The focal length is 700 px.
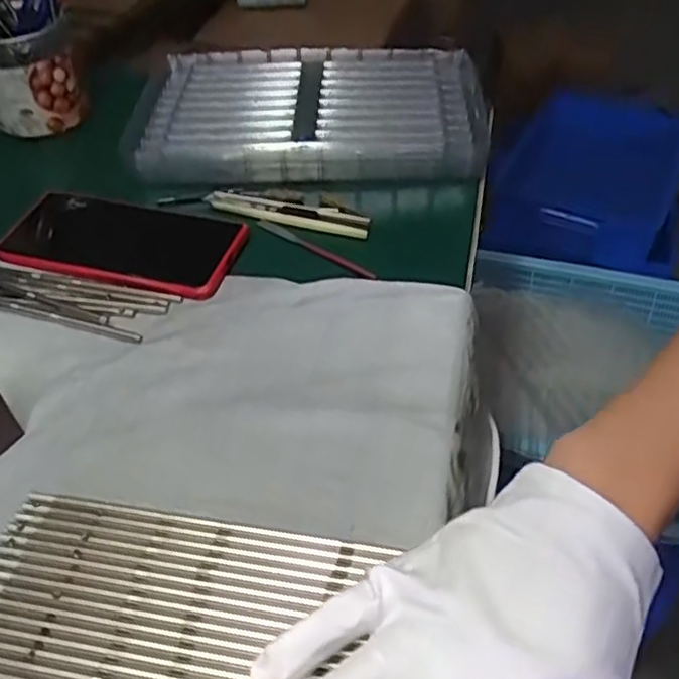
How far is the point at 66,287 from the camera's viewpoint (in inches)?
18.20

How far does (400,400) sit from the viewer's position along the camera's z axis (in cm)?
39.3

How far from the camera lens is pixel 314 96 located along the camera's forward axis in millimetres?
575

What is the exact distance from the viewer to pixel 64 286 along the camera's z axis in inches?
18.19

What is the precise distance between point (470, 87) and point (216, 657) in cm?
48.2

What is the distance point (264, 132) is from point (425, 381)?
25.5cm

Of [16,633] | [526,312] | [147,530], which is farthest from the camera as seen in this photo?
[526,312]

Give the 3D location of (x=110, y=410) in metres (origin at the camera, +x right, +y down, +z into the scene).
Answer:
(-0.129, 0.040, 0.395)

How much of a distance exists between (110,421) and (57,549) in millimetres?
77

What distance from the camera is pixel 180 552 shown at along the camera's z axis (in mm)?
333

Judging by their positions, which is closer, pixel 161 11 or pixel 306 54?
pixel 306 54

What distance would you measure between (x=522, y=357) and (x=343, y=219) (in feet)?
1.172

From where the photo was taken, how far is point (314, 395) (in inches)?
15.64

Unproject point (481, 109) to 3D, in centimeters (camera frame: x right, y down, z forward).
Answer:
(11.2, -18.2, 55.4)

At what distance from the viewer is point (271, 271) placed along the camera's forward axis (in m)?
0.529

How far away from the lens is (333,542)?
0.333 m

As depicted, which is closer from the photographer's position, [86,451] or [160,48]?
[86,451]

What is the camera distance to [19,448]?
14.93 inches

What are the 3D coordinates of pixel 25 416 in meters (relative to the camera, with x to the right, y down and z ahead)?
(-0.175, 0.043, 0.390)

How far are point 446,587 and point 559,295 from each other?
65.5 cm

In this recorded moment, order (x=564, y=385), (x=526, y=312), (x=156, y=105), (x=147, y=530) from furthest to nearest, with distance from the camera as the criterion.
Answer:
(x=526, y=312) → (x=564, y=385) → (x=156, y=105) → (x=147, y=530)

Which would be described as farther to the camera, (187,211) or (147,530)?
(187,211)

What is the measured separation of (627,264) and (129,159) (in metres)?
1.134
